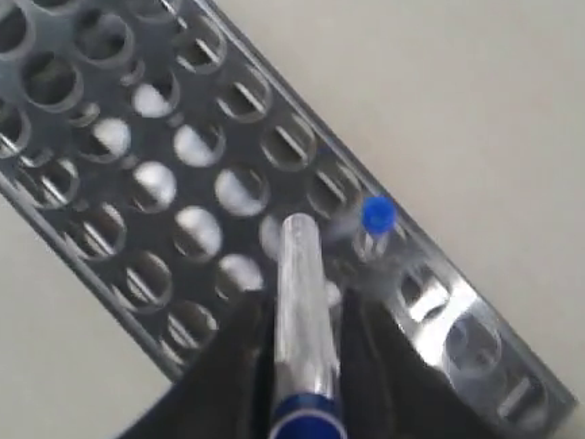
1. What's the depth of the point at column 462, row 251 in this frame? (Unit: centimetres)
35.4 centimetres
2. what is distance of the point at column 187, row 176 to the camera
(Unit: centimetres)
26.3 centimetres
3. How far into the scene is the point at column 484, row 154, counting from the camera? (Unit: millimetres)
357 millimetres
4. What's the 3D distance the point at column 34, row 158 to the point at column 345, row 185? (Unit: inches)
4.8 inches
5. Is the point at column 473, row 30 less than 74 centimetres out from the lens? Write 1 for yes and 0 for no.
1
